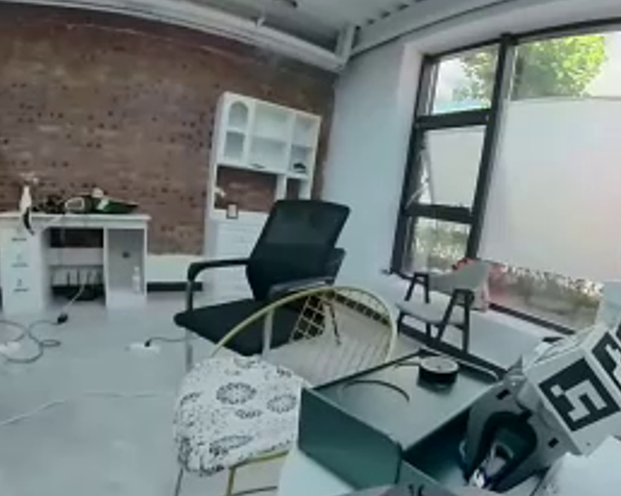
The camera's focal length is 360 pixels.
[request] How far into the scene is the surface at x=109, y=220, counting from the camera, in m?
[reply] ~3.242 m.
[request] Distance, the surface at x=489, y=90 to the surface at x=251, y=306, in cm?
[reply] ~289.0 cm.
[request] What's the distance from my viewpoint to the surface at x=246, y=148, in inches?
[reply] ~160.7 in.
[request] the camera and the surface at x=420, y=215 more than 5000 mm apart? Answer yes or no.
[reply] No.
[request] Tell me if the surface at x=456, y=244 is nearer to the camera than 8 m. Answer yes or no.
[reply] Yes.
